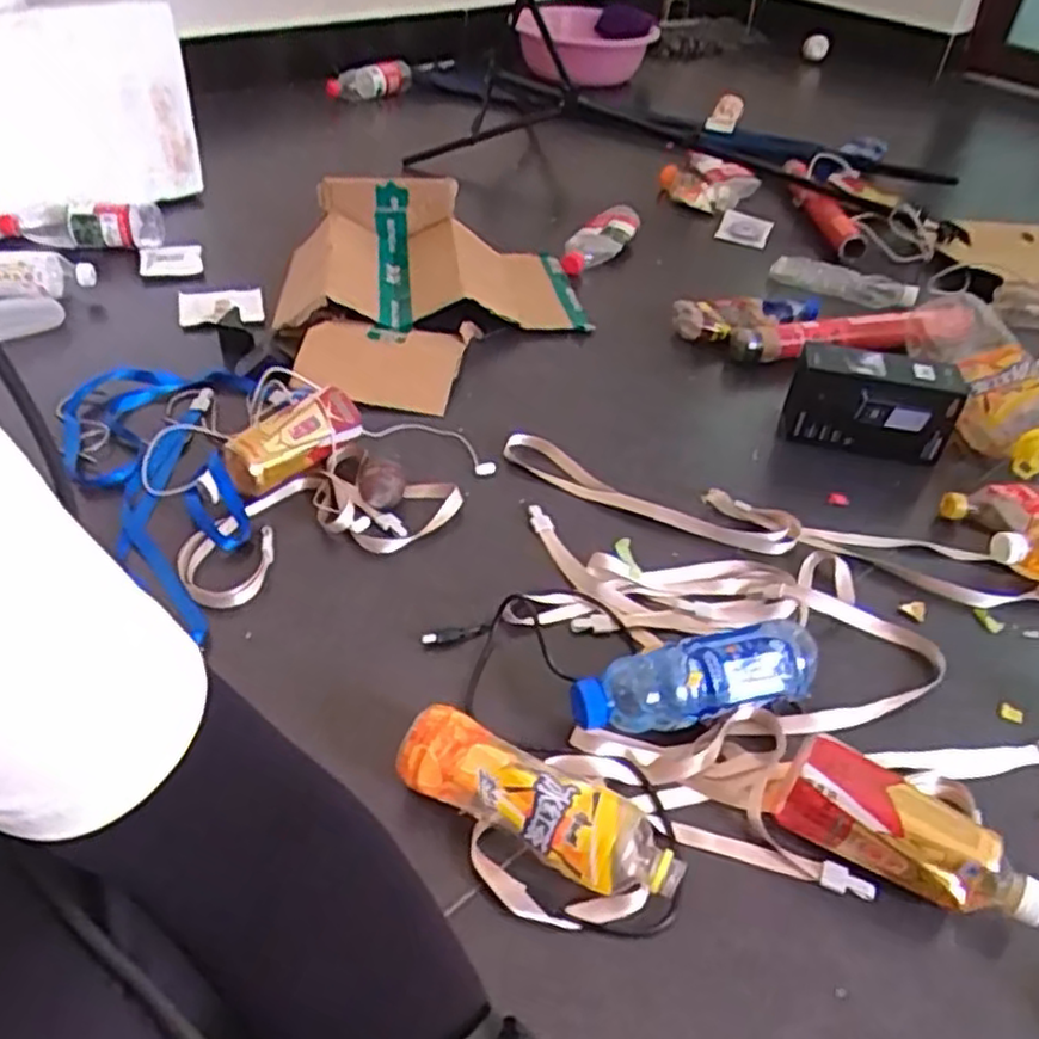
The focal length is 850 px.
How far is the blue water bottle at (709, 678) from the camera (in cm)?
70.5
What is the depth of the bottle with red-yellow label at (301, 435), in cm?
90.7
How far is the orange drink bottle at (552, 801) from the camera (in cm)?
61.2
